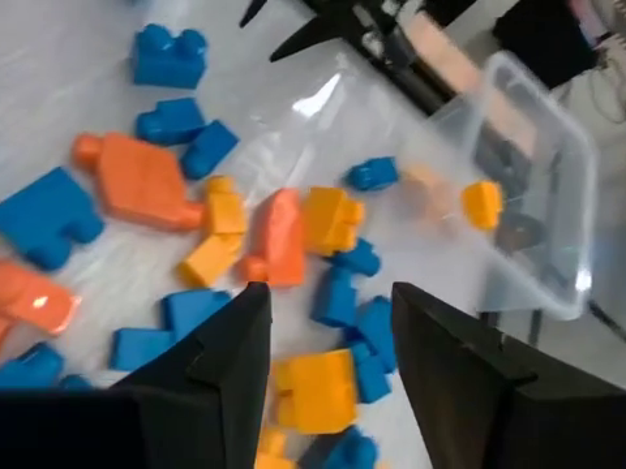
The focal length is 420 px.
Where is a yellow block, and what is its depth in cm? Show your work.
Location: (314, 390)
Endpoints: (310, 353), (320, 434)
Size in pixels = √((320 - 310)² + (434 - 353)²) = 82 px
True size ≈ 6.6 cm
Depth = focal length × true size / size in pixels = 420 × 6.6 / 82 = 33.8 cm
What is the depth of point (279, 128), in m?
0.48
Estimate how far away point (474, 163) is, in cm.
63.4
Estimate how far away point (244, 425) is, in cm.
8.0
